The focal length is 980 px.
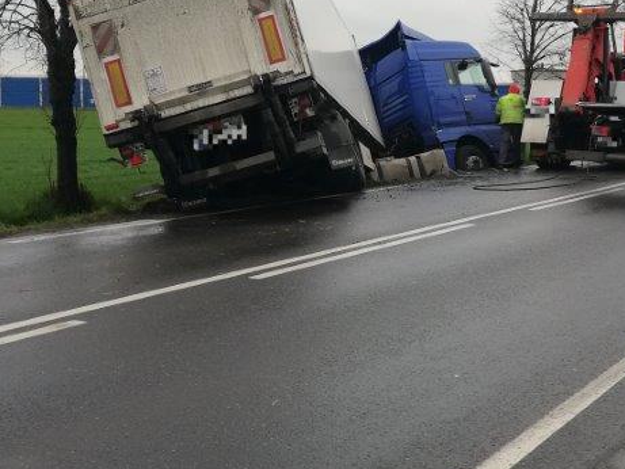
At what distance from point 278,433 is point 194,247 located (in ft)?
19.1

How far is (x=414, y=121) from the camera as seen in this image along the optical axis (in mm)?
20025

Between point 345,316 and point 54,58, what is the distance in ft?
25.7

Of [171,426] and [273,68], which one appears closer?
[171,426]

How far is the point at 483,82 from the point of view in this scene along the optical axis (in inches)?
815

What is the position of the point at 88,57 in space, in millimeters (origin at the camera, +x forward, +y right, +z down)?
(12392, -2769, -2215)

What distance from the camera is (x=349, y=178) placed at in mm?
15641

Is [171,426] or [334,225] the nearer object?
[171,426]

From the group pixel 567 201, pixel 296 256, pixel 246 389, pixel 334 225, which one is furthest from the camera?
pixel 567 201

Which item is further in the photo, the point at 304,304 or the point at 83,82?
the point at 83,82

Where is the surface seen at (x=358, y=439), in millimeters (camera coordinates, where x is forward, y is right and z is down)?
(4521, 215, 931)

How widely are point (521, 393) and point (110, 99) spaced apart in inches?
341

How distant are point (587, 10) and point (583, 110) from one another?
2.38m

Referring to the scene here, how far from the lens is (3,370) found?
570cm

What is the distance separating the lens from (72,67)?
525 inches

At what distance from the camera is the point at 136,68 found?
12.4 meters

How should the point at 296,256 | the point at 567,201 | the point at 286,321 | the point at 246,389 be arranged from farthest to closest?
the point at 567,201 → the point at 296,256 → the point at 286,321 → the point at 246,389

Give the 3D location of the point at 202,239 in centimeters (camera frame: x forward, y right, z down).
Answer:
(1091, -119, 4)

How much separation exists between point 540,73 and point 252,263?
34.5 meters

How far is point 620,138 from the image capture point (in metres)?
15.2

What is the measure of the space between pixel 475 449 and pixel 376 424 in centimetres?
55

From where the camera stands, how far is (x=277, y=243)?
10.4m

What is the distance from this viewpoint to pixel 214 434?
461 centimetres
